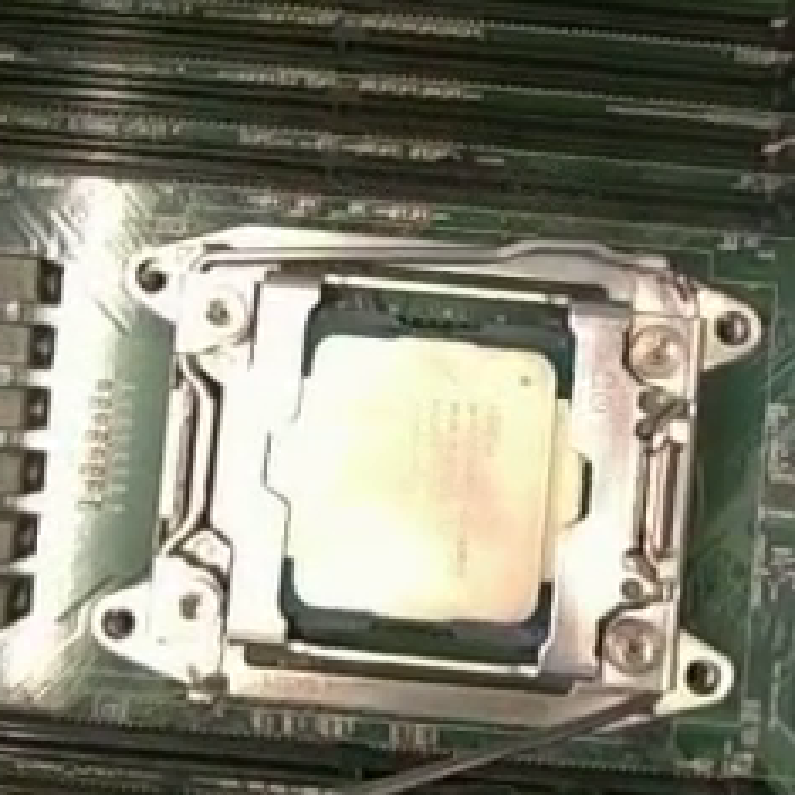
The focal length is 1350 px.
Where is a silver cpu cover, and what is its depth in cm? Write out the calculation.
Pixel: (424, 495)
Edge pixels: (167, 454), (686, 495)
Size in pixels = sqrt((686 - 167)**2 + (495 - 454)**2) = 521 px
Physical size ~ 8.2 cm
Depth = focal length * physical size / size in pixels = 1350 * 8.2 / 521 = 21.2 cm
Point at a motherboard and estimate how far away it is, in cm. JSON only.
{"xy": [208, 367], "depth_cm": 21.5}
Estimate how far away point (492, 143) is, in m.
0.218
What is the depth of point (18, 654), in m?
0.215
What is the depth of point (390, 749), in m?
0.213
